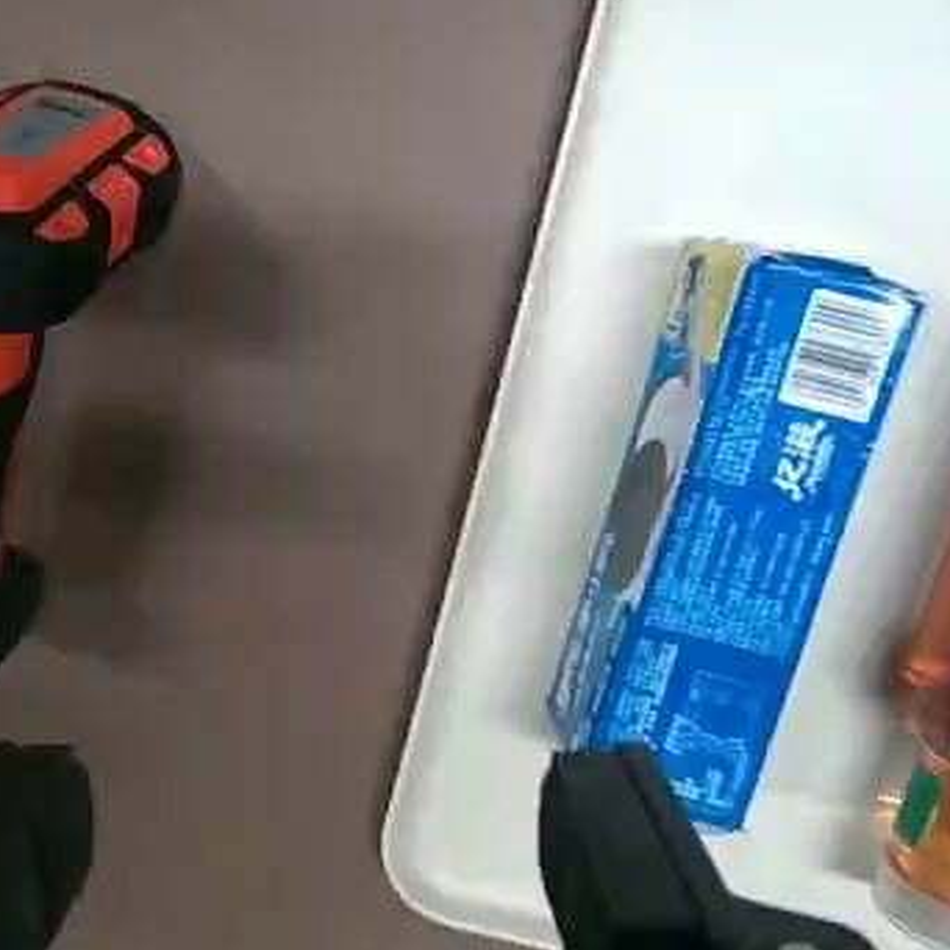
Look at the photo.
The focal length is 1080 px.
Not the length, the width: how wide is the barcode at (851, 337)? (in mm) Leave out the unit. 27
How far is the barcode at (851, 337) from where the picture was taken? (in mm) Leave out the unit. 301
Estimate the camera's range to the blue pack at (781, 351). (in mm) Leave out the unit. 304
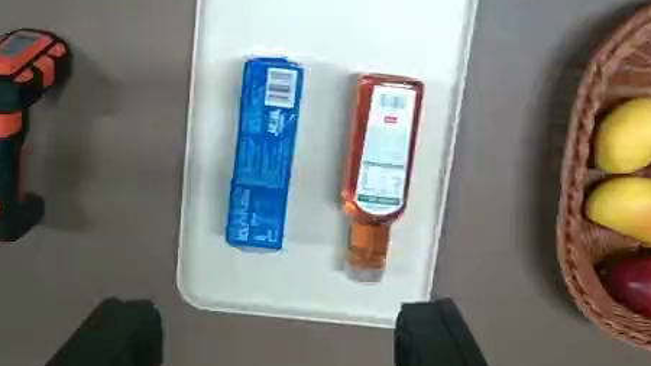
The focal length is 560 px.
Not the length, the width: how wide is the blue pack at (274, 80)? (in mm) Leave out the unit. 53
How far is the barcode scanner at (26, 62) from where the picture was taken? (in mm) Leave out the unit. 491
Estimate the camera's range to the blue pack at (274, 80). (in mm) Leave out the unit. 498
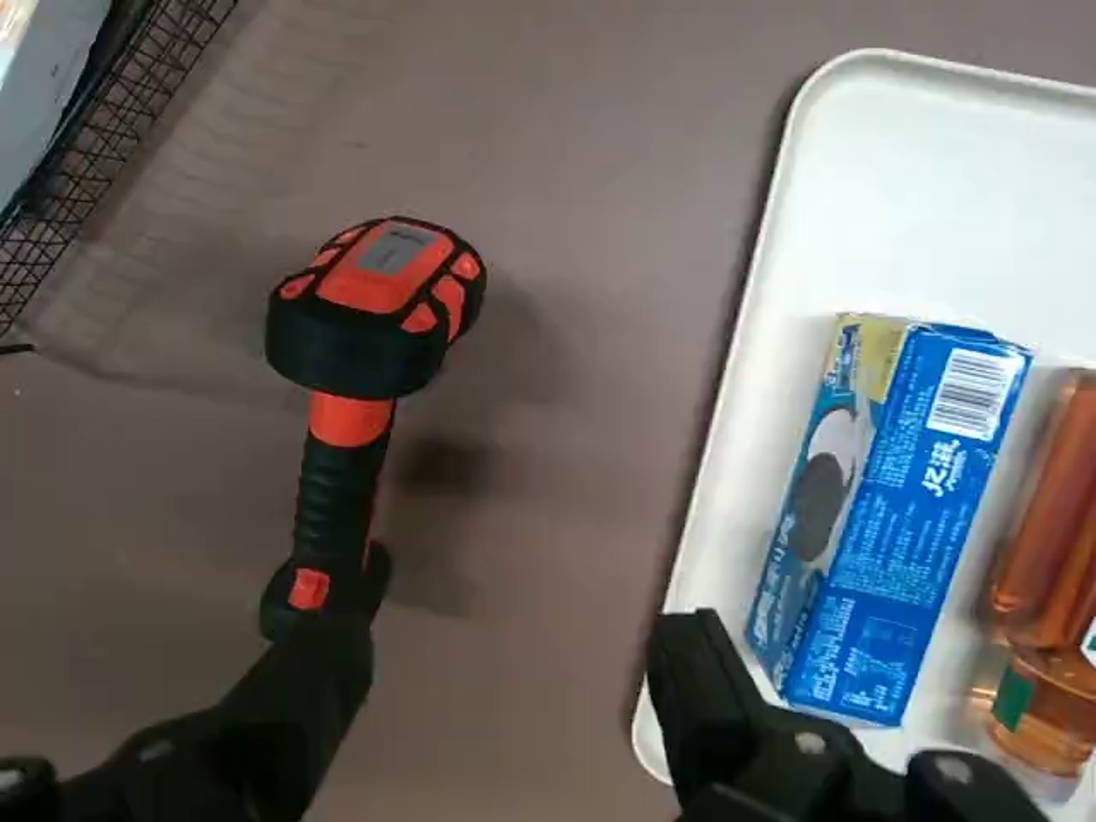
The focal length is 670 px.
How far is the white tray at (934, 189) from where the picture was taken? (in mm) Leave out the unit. 299
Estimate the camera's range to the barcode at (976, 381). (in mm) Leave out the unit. 261
